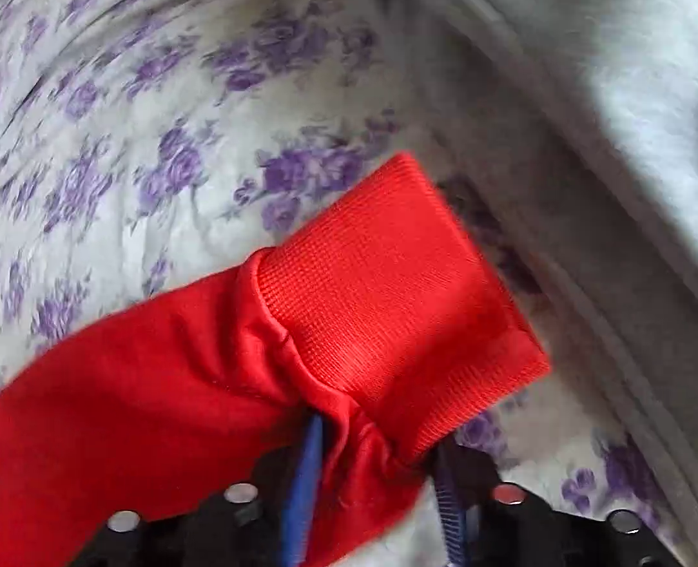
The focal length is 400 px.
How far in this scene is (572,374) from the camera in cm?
9.9

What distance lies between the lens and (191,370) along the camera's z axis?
123 mm

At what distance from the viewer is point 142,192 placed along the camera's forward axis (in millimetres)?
176

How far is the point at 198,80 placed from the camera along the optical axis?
0.190 metres

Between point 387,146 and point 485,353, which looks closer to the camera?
point 485,353

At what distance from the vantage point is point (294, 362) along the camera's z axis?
10.8 cm

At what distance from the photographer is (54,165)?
23.5 cm

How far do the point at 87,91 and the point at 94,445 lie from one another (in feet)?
0.833

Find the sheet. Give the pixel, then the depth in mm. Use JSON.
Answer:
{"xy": [148, 152], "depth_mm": 185}

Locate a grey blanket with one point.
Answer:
[696,106]

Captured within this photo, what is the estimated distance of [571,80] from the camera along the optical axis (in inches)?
2.71

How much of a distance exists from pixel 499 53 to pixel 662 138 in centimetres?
4.3

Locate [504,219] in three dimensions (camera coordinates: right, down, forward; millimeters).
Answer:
(45, -19, 109)

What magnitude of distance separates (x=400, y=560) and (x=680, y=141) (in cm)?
13.2

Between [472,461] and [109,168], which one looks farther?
[109,168]

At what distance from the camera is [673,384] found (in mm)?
69

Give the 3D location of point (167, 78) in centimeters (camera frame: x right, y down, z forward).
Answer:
(-11.0, -12.5, 19.8)

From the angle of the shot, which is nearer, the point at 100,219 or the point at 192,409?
the point at 192,409

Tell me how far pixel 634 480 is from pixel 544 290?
0.066 m

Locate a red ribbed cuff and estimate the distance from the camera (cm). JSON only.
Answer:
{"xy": [399, 293], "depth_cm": 11.0}
